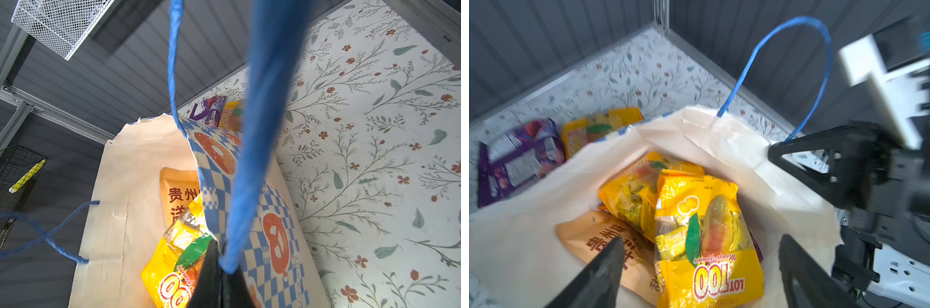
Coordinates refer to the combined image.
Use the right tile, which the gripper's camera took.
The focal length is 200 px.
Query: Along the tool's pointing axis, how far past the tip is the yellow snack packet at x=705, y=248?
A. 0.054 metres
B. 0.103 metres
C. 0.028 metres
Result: B. 0.103 metres
